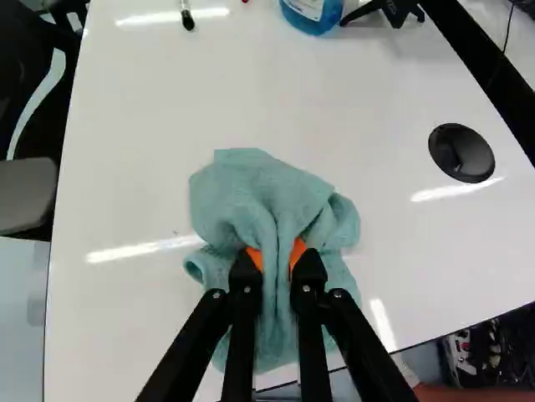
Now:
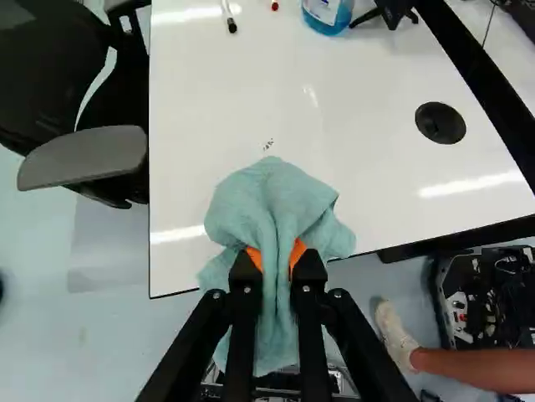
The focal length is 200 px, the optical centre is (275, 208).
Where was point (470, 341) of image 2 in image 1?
[473, 372]
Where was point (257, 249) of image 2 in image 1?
moved
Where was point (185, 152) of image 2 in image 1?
[107, 199]
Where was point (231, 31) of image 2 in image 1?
[188, 27]
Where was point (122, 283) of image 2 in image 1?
hidden
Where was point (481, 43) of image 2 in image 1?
[502, 48]
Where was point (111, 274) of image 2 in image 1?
hidden
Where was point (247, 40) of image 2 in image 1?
[209, 38]
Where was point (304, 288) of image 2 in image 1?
on the gripper
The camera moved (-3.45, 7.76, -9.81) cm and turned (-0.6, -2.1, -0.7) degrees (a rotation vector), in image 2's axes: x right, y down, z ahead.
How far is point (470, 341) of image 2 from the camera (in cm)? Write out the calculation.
Same point in image 1: (473, 372)
Lens distortion: too large to triangulate
Depth: about 79.2 cm
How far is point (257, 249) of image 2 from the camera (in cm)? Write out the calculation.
Same point in image 1: it moved, so can't triangulate
Depth: about 14.8 cm
